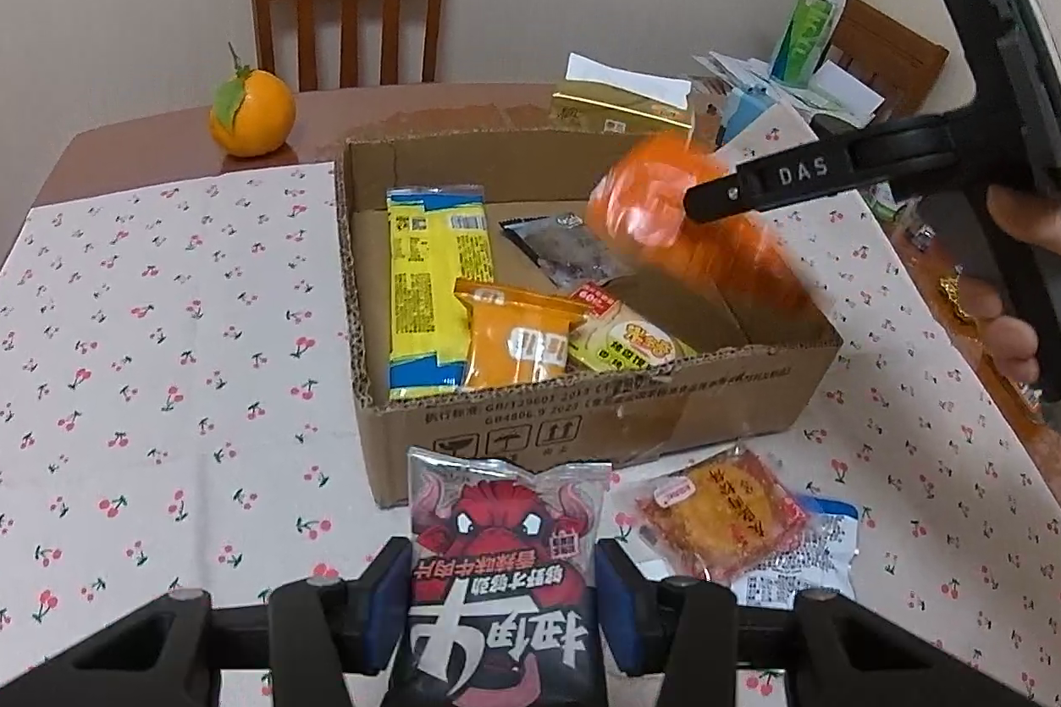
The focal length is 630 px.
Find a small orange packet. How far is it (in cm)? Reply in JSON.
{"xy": [519, 328], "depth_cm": 30.7}
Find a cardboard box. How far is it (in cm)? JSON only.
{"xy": [764, 371], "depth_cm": 29.6}
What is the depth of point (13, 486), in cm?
27.3
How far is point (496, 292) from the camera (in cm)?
31.7
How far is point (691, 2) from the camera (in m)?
1.20
